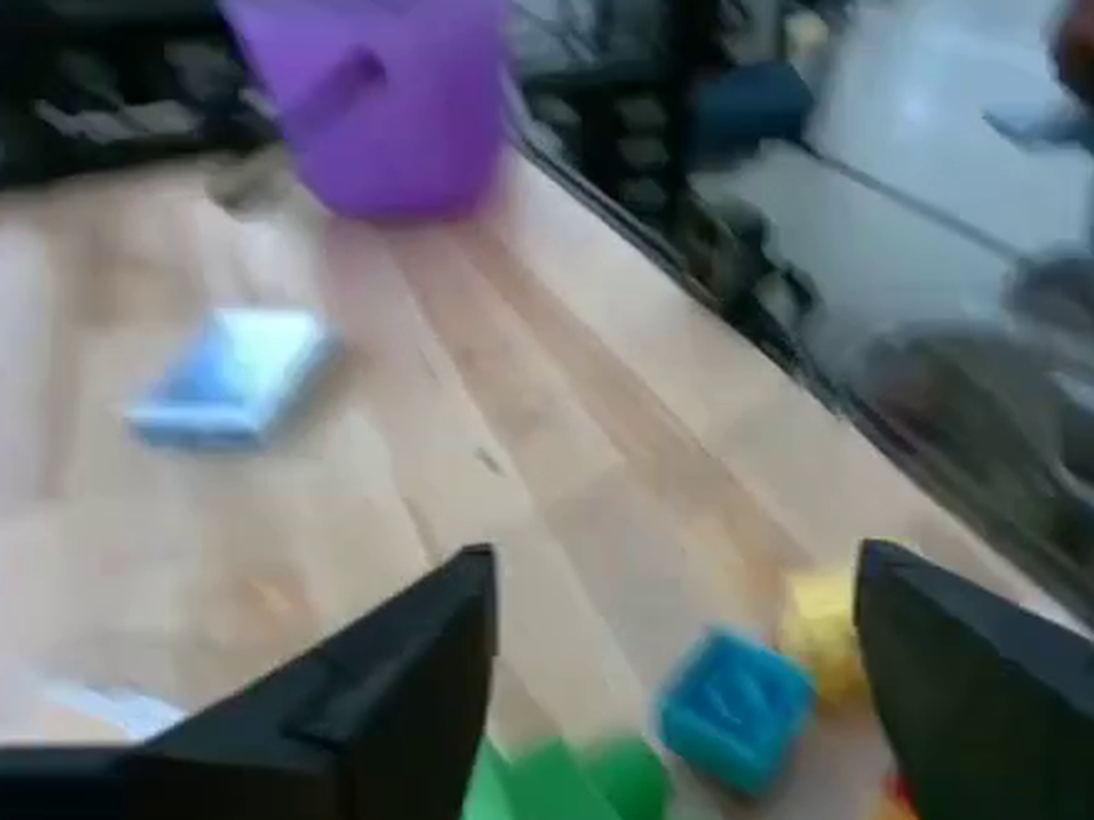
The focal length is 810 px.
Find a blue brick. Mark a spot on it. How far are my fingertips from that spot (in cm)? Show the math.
Where the fingertips would meet: at (683, 576), depth: about 11.0 cm
Blue brick: at (737, 697), depth: about 22.5 cm
Forward = object depth - fingertip depth = 22.5 - 11.0 = 11.5 cm
Right of the fingertips: about 2.6 cm
Down from the fingertips: about 5.4 cm
Distance = sqrt(forward^2 + right^2 + down^2) = sqrt(11.5^2 + 2.6^2 + 5.4^2) = 13.0 cm
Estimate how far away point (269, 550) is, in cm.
31.1
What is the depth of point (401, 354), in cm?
42.2
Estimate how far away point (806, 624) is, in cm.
24.1
